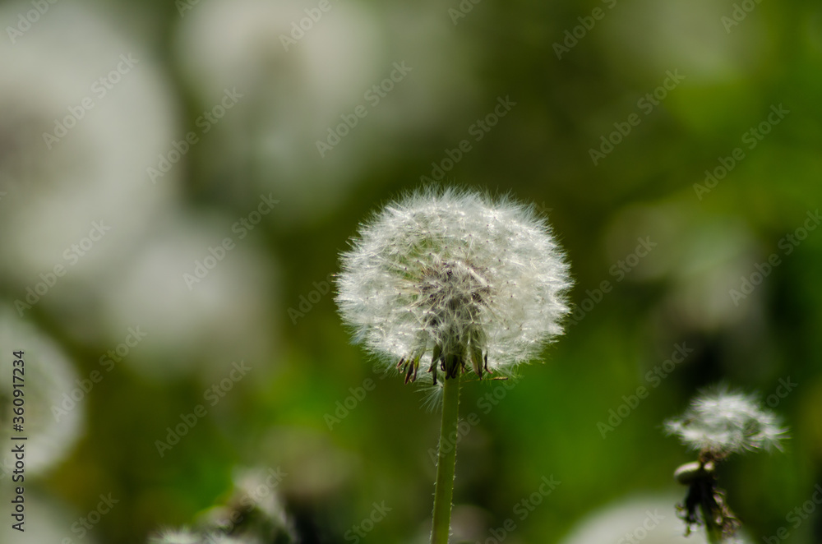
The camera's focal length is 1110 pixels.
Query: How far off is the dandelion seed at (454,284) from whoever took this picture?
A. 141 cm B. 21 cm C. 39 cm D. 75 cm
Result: B.
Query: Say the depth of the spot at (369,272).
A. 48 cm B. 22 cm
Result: B.
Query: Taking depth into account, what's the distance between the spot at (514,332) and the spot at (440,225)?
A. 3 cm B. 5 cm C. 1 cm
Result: A.
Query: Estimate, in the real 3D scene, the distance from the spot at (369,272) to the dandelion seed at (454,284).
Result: 2 cm
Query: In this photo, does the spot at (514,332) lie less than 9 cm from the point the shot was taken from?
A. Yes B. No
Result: B.
